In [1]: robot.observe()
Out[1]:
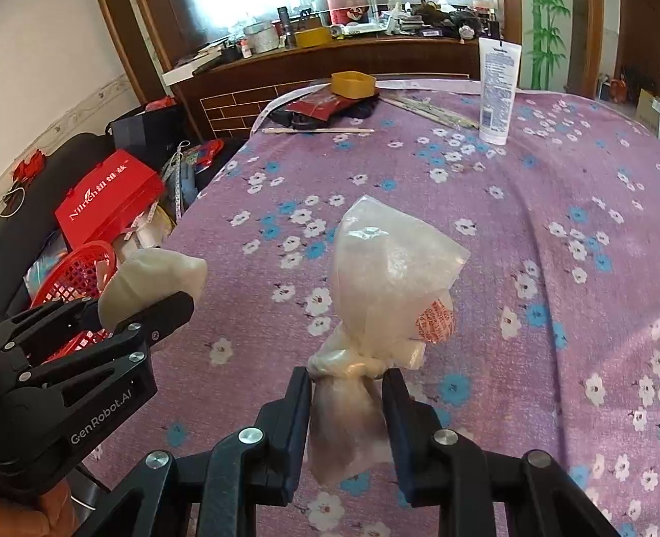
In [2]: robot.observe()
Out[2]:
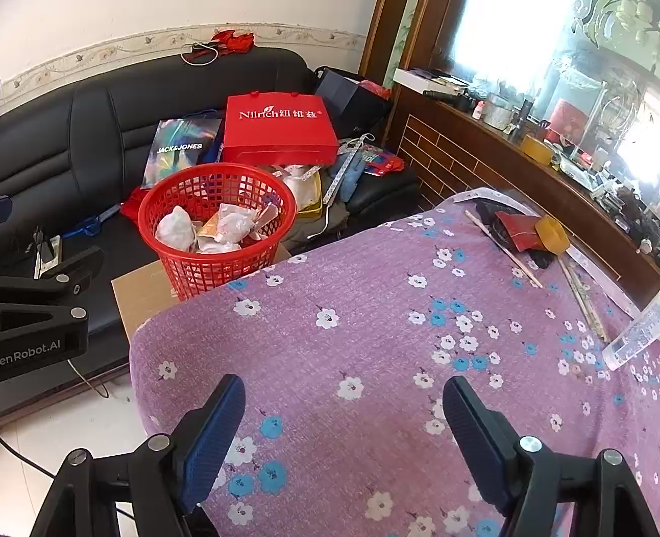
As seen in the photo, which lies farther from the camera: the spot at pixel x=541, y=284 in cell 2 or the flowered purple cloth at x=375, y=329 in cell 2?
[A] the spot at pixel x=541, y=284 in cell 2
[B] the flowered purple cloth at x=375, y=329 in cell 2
A
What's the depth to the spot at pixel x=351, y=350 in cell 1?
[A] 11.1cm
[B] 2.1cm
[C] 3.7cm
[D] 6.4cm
A
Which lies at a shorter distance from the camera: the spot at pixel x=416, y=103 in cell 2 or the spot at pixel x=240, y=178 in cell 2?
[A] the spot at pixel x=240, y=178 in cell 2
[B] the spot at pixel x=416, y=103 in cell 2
A
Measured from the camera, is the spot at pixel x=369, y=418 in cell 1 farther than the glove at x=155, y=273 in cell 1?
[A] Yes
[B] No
B
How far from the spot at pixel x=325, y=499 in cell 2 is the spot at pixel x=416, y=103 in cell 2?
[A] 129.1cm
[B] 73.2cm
A
